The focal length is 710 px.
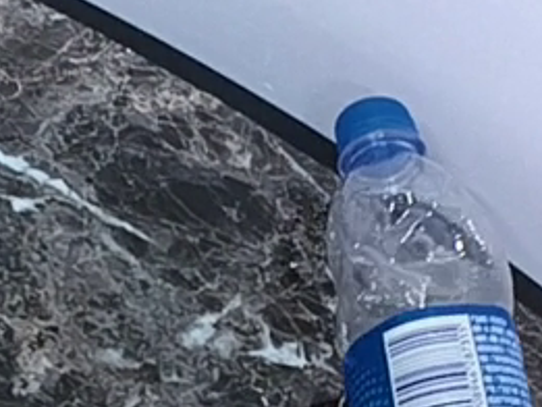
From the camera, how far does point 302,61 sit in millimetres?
314

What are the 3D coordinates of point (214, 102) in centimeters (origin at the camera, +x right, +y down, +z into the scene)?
(-2.3, -4.3, 30.0)

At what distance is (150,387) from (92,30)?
17.4cm

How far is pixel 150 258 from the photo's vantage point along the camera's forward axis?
0.799 ft

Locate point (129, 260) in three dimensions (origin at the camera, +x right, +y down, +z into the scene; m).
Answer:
(-0.048, 0.019, 0.241)

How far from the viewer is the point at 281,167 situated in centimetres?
28.9

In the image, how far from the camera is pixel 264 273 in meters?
0.255

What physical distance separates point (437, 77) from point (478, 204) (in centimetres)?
6.2

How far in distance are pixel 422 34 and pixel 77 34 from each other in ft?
0.483

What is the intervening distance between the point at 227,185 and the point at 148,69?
6.8 centimetres

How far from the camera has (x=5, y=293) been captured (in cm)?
21.9

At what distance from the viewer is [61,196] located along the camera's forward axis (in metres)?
0.249

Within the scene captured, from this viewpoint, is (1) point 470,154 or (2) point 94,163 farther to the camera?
(1) point 470,154

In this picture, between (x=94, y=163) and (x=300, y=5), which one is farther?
(x=300, y=5)

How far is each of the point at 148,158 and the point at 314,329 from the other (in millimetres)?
90

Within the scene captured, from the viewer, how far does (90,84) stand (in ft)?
0.941

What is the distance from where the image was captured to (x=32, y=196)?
0.245 m

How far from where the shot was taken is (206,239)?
0.256 meters

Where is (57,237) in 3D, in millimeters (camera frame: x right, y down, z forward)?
(-73, 11, 238)
